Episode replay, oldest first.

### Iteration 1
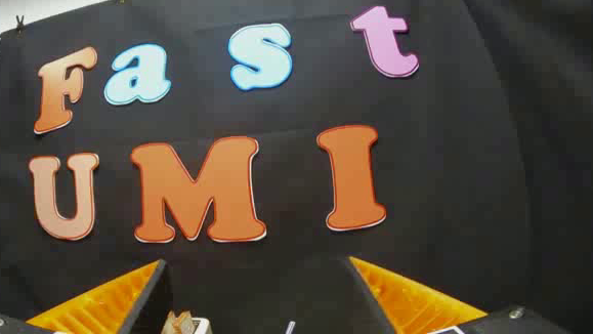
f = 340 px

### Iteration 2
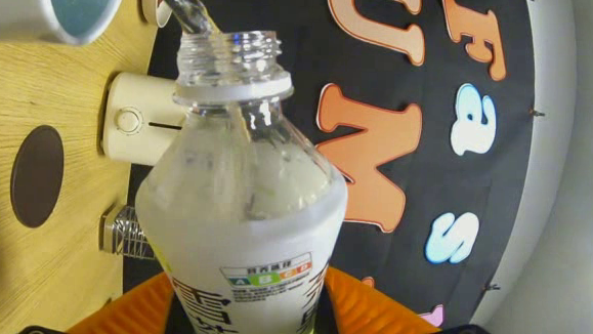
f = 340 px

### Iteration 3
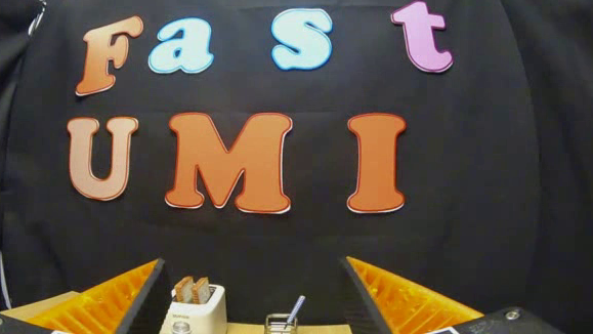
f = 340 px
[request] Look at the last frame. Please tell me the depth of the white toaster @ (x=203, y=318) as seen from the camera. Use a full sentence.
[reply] The white toaster @ (x=203, y=318) lies at roughly 58.3 cm from the camera.
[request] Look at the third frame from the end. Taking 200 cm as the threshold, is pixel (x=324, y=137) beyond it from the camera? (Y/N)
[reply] N.
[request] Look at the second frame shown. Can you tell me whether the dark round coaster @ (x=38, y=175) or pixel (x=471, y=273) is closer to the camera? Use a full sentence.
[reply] Between the dark round coaster @ (x=38, y=175) and pixel (x=471, y=273), the lens is nearest to the dark round coaster @ (x=38, y=175).
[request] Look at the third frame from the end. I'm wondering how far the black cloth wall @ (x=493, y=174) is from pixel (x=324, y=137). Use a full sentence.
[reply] distance from pixel (x=324, y=137) to the black cloth wall @ (x=493, y=174) is roughly 49.7 cm
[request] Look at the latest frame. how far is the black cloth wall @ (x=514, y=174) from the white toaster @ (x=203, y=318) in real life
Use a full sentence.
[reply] distance from the white toaster @ (x=203, y=318) to the black cloth wall @ (x=514, y=174) is roughly 90.0 cm
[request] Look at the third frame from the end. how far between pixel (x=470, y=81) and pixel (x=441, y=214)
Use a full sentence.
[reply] The Euclidean distance from pixel (x=470, y=81) to pixel (x=441, y=214) measures 46.4 cm.
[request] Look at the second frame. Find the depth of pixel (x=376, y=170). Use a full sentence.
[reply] Pixel (x=376, y=170) is at a depth of 77.0 cm.
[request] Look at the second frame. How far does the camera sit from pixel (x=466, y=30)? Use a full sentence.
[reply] The camera depth at pixel (x=466, y=30) is 85.9 cm.
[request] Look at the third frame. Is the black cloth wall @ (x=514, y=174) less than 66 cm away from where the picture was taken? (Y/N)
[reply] N.
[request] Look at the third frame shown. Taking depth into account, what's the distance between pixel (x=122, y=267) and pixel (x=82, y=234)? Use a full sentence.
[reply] Measured point to point, pixel (x=122, y=267) and pixel (x=82, y=234) are 18.1 cm apart.
